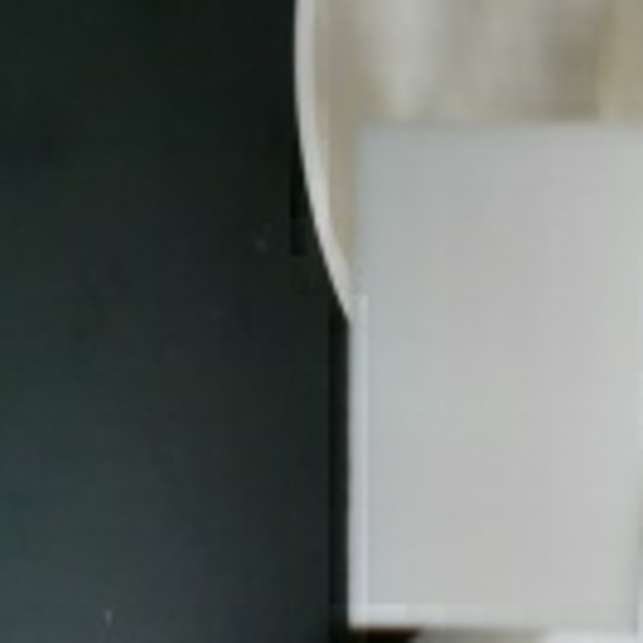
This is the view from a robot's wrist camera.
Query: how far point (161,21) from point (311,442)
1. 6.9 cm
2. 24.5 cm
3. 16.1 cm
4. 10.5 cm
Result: 1
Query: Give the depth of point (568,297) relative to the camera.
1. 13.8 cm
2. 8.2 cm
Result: 2
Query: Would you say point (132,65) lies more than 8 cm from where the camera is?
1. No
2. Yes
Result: 2
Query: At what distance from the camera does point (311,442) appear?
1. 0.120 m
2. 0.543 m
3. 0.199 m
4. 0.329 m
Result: 3
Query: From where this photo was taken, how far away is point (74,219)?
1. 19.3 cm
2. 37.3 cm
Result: 1
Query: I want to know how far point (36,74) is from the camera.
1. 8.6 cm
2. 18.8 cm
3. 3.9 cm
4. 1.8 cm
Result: 2
